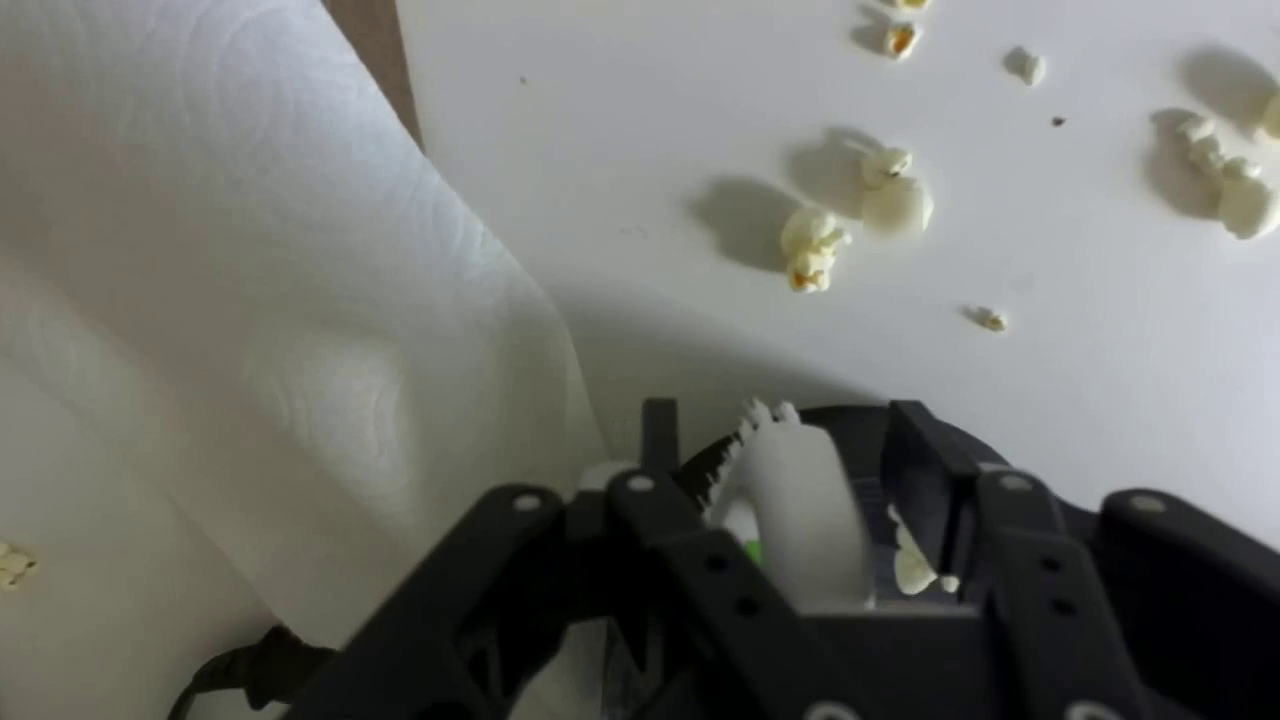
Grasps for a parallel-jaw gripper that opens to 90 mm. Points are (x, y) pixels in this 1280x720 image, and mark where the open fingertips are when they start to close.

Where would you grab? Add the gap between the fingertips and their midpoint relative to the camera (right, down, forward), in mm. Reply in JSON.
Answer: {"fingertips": [[803, 341], [820, 149]], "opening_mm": 55, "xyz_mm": [48, -32, 209]}

